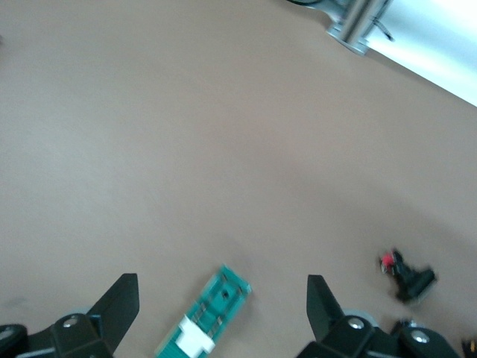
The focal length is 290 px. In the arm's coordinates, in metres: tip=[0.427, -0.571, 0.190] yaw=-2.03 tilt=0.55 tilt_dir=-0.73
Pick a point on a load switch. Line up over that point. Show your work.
Load switch: pixel (205, 320)
Going straight down, the gripper lands at: (209, 303)
Error right in the picture ~ -0.003 m
Error up in the picture ~ -0.015 m
Picture right, in the arm's axes = (cos(yaw), sin(yaw)) = (cos(-2.03), sin(-2.03)) = (-0.443, -0.896)
Picture up, in the arm's axes = (-sin(yaw), cos(yaw)) = (0.896, -0.443)
Move = error right * picture right + error up * picture up = -0.003 * (-0.443, -0.896) + (-0.015) * (0.896, -0.443) = (-0.012, 0.009) m
Goal = tip + move = (0.427, -0.571) + (-0.012, 0.009) = (0.415, -0.562) m
Length of the move = sqrt((-0.012)**2 + 0.009**2) = 0.015 m
Lined up already (within 0.02 m)? 0.015 < 0.02, so yes
